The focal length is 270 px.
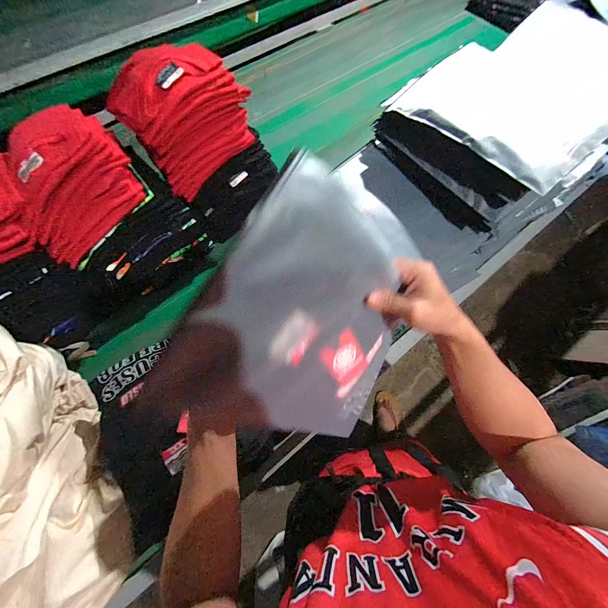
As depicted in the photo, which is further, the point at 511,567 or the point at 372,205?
the point at 372,205

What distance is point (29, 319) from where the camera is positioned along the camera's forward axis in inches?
20.78

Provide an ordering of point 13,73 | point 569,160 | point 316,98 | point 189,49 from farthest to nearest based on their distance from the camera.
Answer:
1. point 13,73
2. point 316,98
3. point 189,49
4. point 569,160

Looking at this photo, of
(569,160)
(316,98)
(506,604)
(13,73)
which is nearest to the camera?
(506,604)

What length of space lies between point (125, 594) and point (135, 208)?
0.769 m

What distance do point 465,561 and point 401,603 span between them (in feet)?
0.219

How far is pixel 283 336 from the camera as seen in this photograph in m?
0.272

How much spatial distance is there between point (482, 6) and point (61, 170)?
71.27 inches

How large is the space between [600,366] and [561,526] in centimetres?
157.3

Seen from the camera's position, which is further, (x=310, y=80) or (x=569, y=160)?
(x=310, y=80)

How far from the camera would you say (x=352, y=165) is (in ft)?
1.991

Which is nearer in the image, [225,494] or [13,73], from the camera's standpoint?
[225,494]

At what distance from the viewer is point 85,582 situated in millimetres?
430

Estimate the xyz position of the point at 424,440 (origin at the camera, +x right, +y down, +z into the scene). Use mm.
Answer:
(593, 674, 1316)

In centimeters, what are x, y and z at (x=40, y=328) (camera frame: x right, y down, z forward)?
(-54.5, 5.0, 55.1)

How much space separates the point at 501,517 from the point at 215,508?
0.307 meters

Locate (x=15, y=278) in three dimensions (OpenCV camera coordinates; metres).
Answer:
(-0.525, -0.047, 0.485)

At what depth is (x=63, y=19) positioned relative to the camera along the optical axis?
119.4 cm

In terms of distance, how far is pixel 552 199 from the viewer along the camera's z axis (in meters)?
0.625

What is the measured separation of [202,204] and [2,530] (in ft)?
2.212

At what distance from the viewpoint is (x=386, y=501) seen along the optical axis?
396mm

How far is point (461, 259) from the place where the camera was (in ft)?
1.979

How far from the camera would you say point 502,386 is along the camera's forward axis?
0.334 m
